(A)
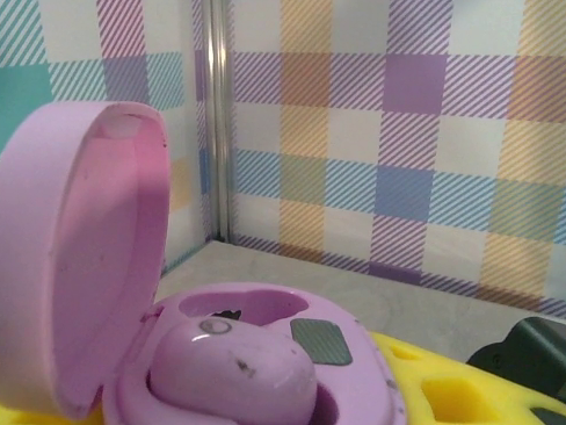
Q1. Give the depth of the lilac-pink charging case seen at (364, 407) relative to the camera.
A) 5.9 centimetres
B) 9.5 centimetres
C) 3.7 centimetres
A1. A

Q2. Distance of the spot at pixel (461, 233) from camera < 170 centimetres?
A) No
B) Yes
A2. B

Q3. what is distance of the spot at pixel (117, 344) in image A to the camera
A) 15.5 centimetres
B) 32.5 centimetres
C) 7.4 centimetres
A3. C

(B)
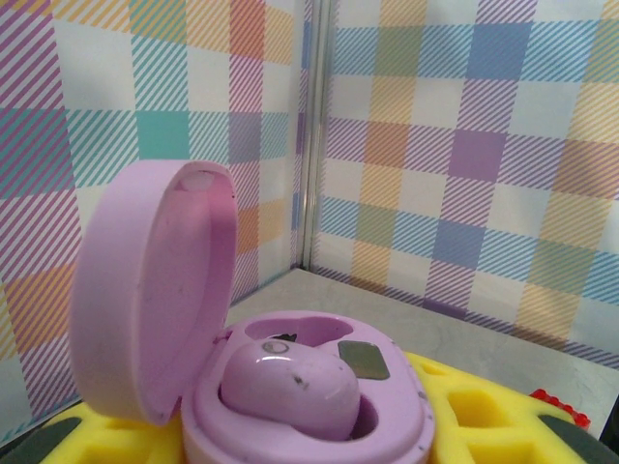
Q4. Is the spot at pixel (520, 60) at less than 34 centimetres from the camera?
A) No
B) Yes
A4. A

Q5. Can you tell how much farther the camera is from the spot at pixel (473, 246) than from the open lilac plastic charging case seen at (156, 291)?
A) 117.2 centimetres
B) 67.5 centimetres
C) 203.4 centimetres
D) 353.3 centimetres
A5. B

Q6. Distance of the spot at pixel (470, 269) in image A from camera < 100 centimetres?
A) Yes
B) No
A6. A

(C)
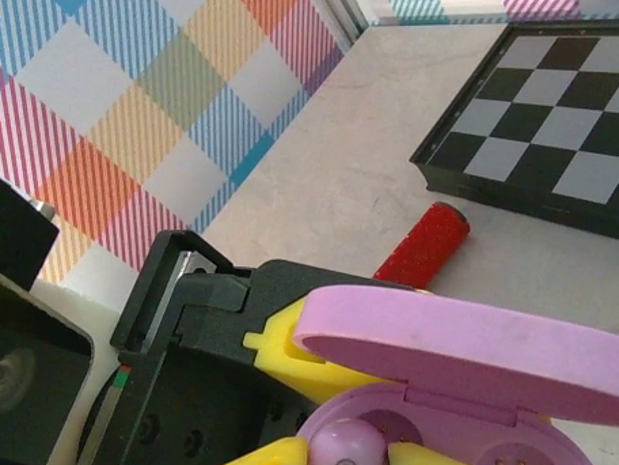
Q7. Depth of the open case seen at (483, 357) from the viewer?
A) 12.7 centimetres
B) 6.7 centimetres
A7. B

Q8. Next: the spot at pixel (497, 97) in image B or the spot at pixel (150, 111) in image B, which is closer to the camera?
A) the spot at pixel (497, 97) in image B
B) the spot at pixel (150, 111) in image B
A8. B

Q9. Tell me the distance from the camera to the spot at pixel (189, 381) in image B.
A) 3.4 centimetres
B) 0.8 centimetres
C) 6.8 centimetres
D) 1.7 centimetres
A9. C

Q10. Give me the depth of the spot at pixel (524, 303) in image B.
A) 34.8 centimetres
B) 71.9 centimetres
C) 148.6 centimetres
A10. B

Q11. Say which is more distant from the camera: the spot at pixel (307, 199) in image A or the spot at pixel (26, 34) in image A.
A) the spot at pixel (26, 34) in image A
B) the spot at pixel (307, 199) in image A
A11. B

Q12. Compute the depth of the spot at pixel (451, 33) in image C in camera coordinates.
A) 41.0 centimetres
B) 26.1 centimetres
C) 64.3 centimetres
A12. C

